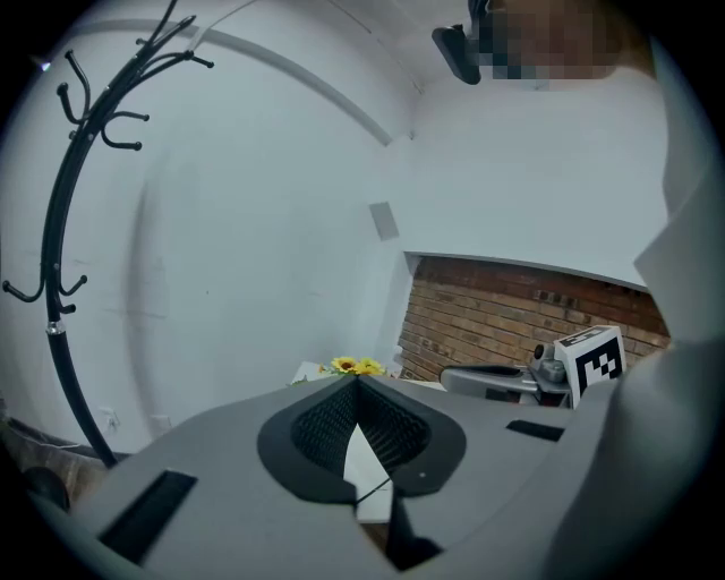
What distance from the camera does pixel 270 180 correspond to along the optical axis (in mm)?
595

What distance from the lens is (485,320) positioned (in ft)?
2.485

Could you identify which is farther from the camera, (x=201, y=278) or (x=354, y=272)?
(x=354, y=272)

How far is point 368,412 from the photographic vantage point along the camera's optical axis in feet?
0.293

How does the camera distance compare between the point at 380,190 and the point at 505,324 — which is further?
the point at 380,190

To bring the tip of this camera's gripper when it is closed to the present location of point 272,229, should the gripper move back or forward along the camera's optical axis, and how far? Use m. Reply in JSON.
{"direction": "forward", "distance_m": 0.537}

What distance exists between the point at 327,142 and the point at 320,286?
29.83 inches

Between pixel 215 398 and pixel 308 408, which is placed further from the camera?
pixel 215 398

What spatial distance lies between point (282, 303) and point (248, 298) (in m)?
0.150

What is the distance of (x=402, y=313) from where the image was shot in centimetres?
109.4

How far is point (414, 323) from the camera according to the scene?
1048 millimetres

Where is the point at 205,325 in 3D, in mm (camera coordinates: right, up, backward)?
(-599, -142, -521)

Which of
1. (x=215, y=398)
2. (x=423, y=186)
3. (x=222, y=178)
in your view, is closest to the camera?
(x=222, y=178)

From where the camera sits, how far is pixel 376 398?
0.276 ft

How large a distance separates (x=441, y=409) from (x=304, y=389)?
0.228 feet

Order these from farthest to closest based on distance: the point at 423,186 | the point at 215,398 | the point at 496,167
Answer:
the point at 423,186
the point at 496,167
the point at 215,398

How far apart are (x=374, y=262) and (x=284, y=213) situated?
1.937ft

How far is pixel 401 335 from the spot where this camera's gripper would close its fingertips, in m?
1.055

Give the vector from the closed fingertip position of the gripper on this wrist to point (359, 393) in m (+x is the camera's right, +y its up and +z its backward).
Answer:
(-0.008, -0.013, 0.011)

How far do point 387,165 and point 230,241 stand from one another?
1.013 meters

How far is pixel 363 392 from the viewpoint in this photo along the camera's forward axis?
0.096 m

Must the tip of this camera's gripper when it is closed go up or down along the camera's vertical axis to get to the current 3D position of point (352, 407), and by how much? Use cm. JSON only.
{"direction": "down", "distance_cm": 2.1}

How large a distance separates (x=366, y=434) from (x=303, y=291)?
2.465ft

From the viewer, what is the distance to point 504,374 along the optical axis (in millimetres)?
137

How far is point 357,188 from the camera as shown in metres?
0.889

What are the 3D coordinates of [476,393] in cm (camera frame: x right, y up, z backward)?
(11.2, -10.1, -13.1)

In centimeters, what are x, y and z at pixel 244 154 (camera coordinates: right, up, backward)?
(-46.2, 53.6, -49.5)
